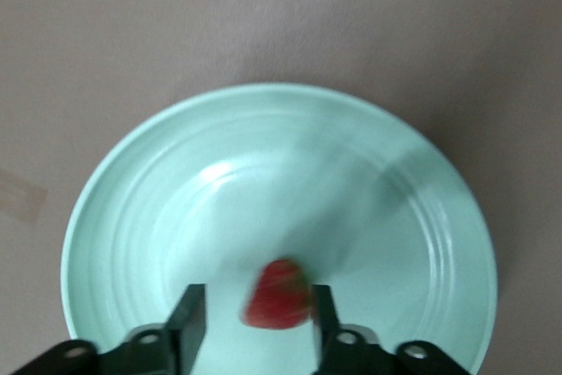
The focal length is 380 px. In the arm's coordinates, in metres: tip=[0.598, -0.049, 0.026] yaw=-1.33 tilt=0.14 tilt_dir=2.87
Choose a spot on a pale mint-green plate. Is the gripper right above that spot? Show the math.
Pale mint-green plate: pixel (242, 176)
Spot straight below the gripper: (262, 283)
Gap right in the image ~ -0.009 m
Gap up in the image ~ 0.050 m
Image right, in the arm's axes = (cos(yaw), sin(yaw)) = (cos(-1.33), sin(-1.33)) = (0.238, -0.971)
Image up, in the arm's axes = (-sin(yaw), cos(yaw)) = (0.971, 0.238)
Move = gap right * image right + gap up * image up = -0.009 * (0.238, -0.971) + 0.050 * (0.971, 0.238) = (0.046, 0.021) m
New position = tip + move = (0.598, -0.049) + (0.046, 0.021) = (0.644, -0.028) m
Distance to move = sqrt(0.046**2 + 0.021**2) = 0.051 m
Lined up (within 0.02 m)? 0.051 >= 0.02, so no
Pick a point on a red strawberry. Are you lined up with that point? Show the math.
Red strawberry: pixel (280, 304)
Spot straight below the gripper: (262, 283)
Gap right in the image ~ 0.008 m
Gap up in the image ~ -0.008 m
Image right, in the arm's axes = (cos(yaw), sin(yaw)) = (cos(-1.33), sin(-1.33)) = (0.238, -0.971)
Image up, in the arm's axes = (-sin(yaw), cos(yaw)) = (0.971, 0.238)
Move = gap right * image right + gap up * image up = 0.008 * (0.238, -0.971) + (-0.008) * (0.971, 0.238) = (-0.006, -0.010) m
New position = tip + move = (0.598, -0.049) + (-0.006, -0.010) = (0.592, -0.059) m
Distance to move = sqrt((-0.006)**2 + (-0.010)**2) = 0.012 m
Lined up (within 0.02 m)? 0.012 < 0.02, so yes
